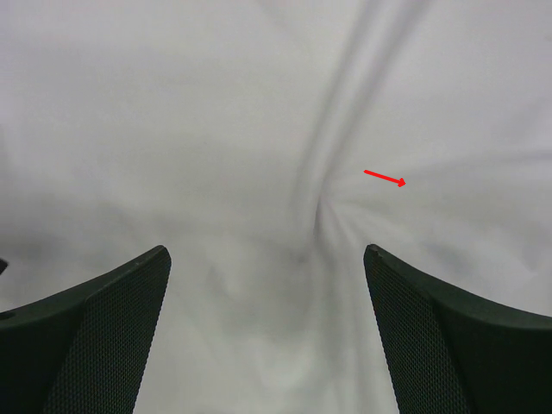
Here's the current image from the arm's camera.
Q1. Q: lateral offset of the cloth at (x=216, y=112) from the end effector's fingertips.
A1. left: 3.4 cm

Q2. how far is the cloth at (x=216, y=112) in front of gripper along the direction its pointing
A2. approximately 11.2 cm

